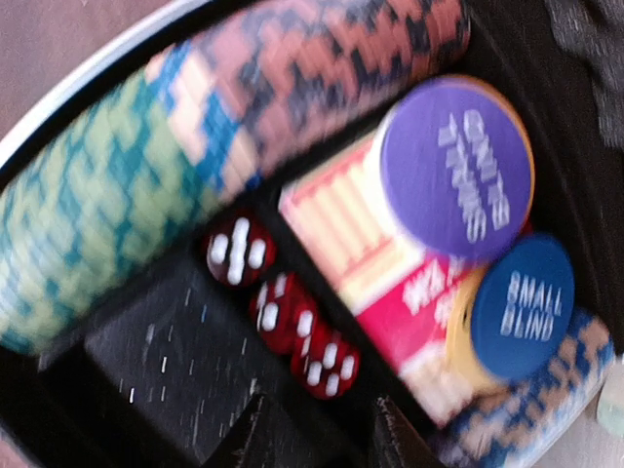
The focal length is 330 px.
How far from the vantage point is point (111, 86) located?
0.066 m

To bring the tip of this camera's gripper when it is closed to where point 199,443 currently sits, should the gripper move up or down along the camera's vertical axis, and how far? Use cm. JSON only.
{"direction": "down", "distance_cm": 2.2}

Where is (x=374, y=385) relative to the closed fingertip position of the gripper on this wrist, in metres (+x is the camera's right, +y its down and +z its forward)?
(0.017, -0.005, 0.005)

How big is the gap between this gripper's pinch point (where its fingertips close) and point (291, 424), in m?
0.021

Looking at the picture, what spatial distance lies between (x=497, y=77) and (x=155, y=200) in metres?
0.094

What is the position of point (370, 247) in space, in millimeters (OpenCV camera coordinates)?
(14, 4, 84)

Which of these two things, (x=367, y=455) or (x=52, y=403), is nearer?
(x=52, y=403)

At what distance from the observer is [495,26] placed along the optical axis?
0.238 ft

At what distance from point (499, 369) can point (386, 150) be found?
75 millimetres

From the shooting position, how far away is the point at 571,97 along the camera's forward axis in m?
0.076

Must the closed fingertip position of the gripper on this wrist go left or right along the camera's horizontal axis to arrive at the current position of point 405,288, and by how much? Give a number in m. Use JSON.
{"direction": "right", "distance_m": 0.022}

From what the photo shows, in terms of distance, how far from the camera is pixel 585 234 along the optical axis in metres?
0.084

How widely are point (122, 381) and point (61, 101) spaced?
0.090 metres

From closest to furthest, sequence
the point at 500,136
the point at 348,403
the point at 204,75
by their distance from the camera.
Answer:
the point at 204,75, the point at 500,136, the point at 348,403

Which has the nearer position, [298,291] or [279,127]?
[279,127]

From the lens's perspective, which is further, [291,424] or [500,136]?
[291,424]

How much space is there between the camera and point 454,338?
0.284ft

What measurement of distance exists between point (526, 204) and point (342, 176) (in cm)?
5.3

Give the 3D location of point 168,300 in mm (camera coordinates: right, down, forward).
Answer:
(-46, 21, 94)

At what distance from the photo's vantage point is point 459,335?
0.086 metres

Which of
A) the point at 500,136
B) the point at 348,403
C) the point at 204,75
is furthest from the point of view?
the point at 348,403

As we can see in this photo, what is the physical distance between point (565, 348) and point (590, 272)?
2.9 centimetres

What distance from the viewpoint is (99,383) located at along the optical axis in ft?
0.297

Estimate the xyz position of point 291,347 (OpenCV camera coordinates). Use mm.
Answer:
(-7, 32, 88)

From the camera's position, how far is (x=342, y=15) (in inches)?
2.37

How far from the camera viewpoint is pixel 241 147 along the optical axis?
63 millimetres
